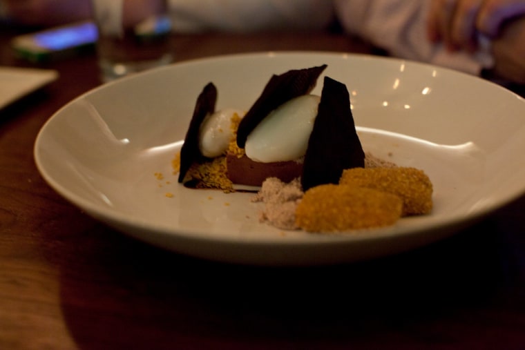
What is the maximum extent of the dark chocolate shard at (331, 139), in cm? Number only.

5.6

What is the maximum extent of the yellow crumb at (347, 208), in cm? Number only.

4.9

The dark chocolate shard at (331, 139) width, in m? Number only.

0.027

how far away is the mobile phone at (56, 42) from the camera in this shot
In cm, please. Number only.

77.7

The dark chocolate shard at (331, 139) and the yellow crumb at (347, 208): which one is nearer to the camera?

yellow crumb

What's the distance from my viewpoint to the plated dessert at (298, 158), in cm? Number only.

42.9

